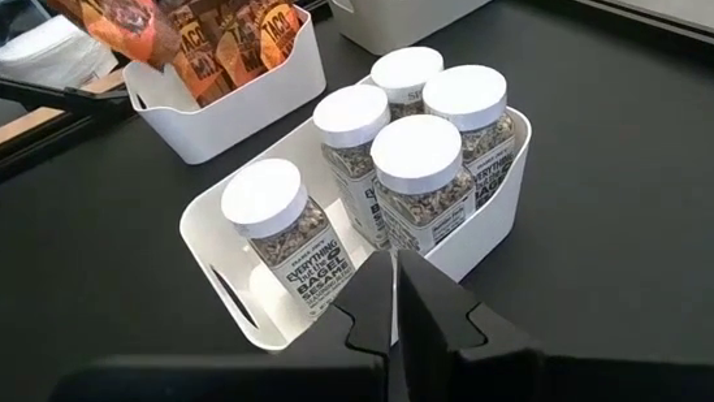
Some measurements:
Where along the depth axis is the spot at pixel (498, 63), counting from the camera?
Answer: 41.7 centimeters
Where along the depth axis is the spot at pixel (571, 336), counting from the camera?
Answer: 23.5 centimeters
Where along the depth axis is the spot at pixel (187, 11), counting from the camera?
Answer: 41.3 centimeters
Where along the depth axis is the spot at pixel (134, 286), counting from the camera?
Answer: 35.0 centimeters
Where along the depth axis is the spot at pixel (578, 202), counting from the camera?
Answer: 28.9 centimeters
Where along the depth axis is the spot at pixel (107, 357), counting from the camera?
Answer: 31.1 centimeters
